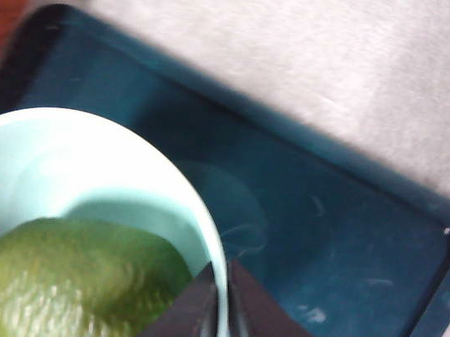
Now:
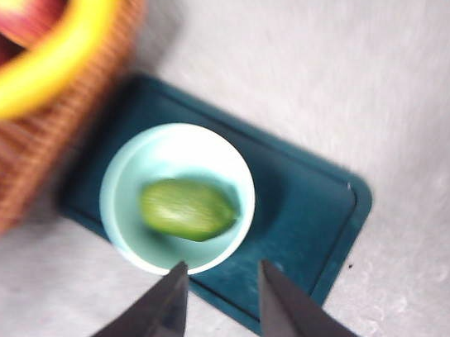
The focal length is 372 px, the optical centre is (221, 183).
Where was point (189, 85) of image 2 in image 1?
[141, 22]
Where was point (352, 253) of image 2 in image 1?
out of view
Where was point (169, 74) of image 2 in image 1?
[104, 2]
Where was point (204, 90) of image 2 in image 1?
[168, 32]
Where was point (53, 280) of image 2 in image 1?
out of view
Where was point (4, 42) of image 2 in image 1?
out of view
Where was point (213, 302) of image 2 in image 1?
out of view
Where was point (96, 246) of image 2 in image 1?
out of view
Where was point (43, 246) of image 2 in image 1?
out of view
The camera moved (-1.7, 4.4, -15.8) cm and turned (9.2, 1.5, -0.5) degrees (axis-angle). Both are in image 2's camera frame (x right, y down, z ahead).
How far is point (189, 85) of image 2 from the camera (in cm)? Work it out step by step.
Same point in image 1: (141, 22)
Lens distortion: small
Corrected for the turn = (141, 22) rotated by (-9.2, -1.5, 0.5) degrees = (136, 87)
Parallax in x = 136 - 189 = -53 px
Pixels from centre = 136 - 221 = -85 px
Depth = (focal length × move right - pixels from centre × move ahead) / parallax = (372 × (-1.7) - (-85) × (-15.8)) / (-53) = (-632.4 - 1343) / (-53) = -1975.4 / (-53) = 37.3 cm
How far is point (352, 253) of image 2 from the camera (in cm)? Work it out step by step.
Same point in image 1: out of view, so can't triangulate
Depth ≈ 32.1 cm
